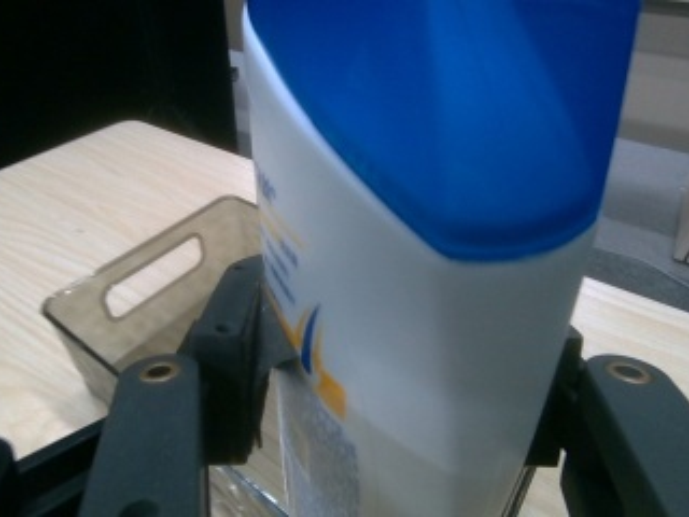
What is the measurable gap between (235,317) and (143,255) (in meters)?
0.26

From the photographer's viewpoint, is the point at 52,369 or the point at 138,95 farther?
the point at 138,95

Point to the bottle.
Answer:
(425, 268)

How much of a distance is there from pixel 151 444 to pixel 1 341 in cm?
36.9

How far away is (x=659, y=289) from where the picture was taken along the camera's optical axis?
138.5 cm

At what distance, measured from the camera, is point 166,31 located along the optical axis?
1257 millimetres

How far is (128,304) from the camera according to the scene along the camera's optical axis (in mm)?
368

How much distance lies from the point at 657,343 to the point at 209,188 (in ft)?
1.42

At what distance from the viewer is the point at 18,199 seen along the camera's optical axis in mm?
482

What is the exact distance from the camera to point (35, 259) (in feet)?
1.34

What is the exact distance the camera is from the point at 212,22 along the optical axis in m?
1.35

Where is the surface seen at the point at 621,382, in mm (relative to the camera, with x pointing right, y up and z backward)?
(39, -18, -68)

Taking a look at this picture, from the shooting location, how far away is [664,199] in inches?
69.16

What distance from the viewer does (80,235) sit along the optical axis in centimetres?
43.5

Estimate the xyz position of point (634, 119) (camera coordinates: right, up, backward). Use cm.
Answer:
(80.3, 38.7, -133.6)

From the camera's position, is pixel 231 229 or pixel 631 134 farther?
pixel 631 134

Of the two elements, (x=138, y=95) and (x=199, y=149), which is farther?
(x=138, y=95)

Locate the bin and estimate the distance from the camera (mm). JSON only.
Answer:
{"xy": [156, 300], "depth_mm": 332}

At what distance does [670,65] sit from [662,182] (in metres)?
0.75
